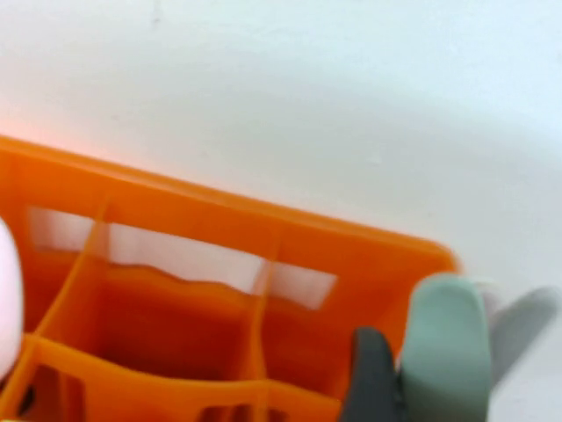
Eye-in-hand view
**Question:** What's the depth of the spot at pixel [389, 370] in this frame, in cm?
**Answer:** 9.4

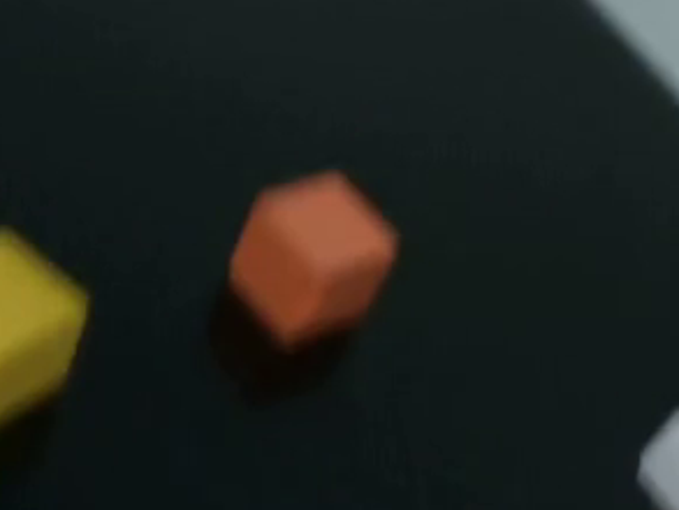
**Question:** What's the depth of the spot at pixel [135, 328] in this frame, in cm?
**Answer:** 43.6

